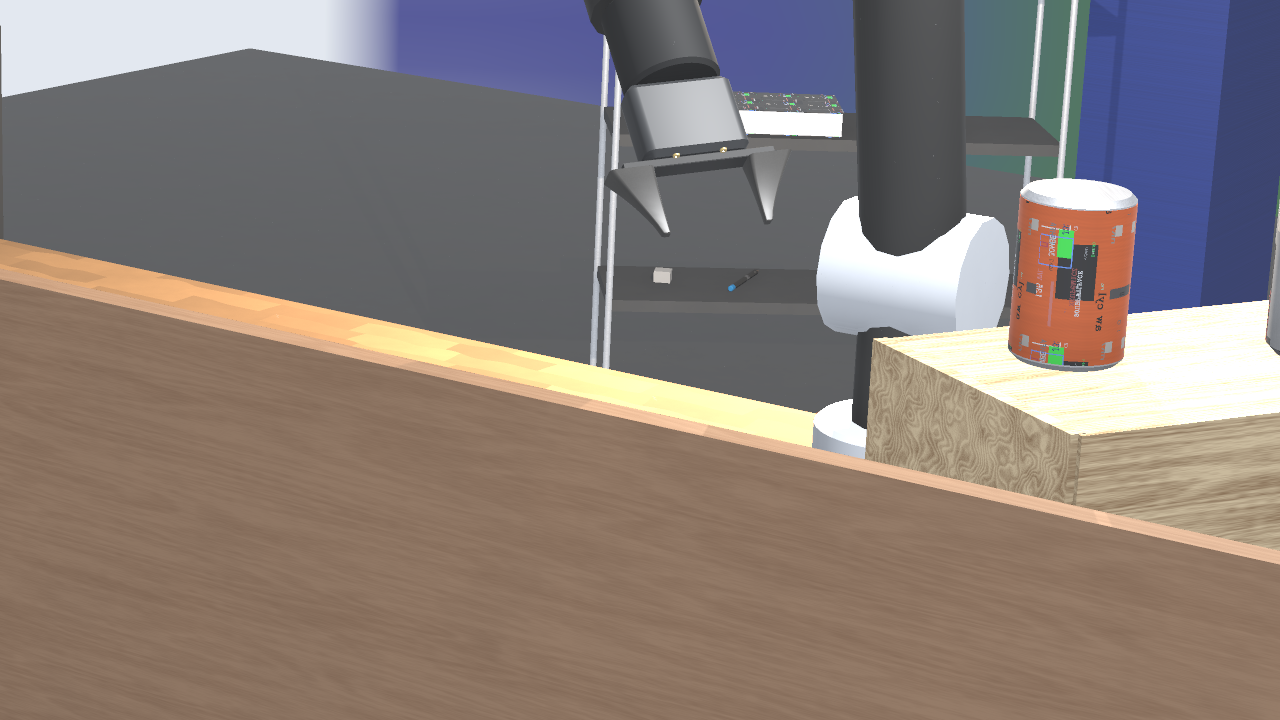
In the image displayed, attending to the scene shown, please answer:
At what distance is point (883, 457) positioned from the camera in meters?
1.97

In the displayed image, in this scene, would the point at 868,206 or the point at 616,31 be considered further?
the point at 868,206

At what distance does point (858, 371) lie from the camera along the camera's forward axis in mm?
2353

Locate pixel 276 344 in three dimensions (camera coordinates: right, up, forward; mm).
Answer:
(-215, 9, 1798)

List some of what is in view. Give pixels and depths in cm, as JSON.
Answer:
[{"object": "can", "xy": [1072, 274], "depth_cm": 189.5}]

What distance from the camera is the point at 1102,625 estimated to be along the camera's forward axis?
1.55 m

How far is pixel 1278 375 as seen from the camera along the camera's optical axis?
75.95 inches

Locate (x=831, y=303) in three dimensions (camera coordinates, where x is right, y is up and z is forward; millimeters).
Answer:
(147, 43, 2328)

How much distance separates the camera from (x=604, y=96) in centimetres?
410.2

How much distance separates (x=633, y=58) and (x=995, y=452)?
1.295 ft

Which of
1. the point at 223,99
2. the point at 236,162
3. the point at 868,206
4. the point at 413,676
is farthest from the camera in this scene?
the point at 223,99

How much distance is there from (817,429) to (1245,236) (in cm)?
247.5

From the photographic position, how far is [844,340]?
18.366 ft

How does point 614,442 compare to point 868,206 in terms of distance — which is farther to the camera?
point 868,206

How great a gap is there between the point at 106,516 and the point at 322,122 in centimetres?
545.4

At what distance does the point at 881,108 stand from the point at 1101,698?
780 mm

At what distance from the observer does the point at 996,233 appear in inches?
91.51

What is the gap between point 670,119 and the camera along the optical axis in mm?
2042
